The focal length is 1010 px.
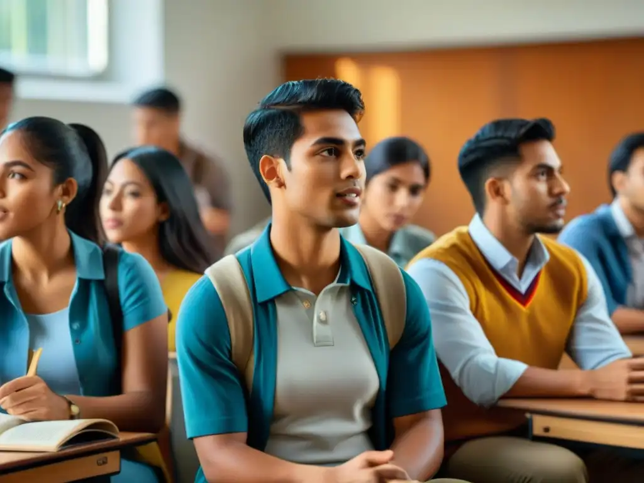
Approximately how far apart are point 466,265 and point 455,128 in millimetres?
3867

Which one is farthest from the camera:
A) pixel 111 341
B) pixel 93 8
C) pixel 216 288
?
pixel 93 8

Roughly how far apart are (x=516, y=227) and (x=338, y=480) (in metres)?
1.07

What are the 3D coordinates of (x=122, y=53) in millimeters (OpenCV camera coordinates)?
(-1231, -1161, 6246)

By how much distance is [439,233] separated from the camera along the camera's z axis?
638 centimetres

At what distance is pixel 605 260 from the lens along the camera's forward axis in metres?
3.74

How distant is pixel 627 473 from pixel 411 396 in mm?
996

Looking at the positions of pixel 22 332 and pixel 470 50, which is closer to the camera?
pixel 22 332

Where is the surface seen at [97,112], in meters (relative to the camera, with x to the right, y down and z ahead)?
(-1.32, -0.76, 5.94)

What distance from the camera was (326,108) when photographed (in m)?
2.03

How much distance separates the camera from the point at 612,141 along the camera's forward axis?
5.94 m

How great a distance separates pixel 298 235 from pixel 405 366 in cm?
35

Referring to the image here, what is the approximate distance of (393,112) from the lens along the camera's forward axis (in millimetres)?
6531

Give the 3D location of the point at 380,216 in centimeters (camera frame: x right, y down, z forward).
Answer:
(22, -10, 391)

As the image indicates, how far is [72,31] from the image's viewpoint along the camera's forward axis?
20.1 ft

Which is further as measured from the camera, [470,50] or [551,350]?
[470,50]

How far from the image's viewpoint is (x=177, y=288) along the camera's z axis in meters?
3.11

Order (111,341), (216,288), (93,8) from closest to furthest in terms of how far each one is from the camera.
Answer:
(216,288) → (111,341) → (93,8)

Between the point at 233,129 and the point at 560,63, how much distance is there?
7.00 feet

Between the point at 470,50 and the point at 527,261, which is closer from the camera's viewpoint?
the point at 527,261

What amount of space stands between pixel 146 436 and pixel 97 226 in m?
0.64

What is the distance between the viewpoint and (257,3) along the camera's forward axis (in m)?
6.76

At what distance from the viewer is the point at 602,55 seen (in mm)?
5895
